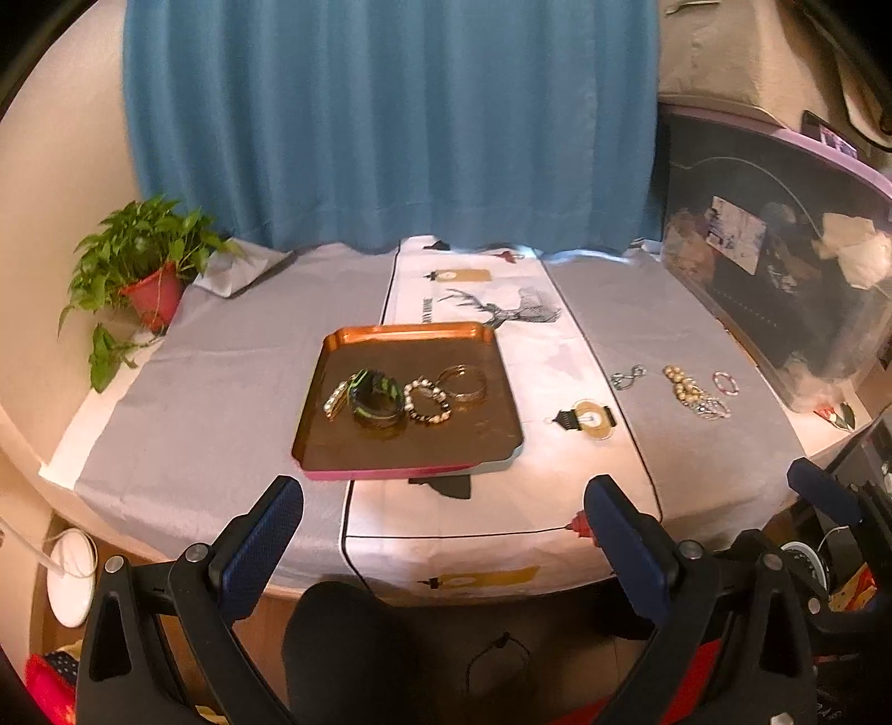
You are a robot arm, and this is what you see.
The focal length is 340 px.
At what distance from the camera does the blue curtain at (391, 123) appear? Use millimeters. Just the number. 569
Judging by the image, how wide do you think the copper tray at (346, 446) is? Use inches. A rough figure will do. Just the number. 10
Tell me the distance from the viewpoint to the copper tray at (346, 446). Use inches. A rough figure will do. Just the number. 15
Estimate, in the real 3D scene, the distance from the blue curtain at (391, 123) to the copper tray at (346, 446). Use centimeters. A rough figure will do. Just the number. 64
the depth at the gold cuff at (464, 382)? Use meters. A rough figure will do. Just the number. 0.44
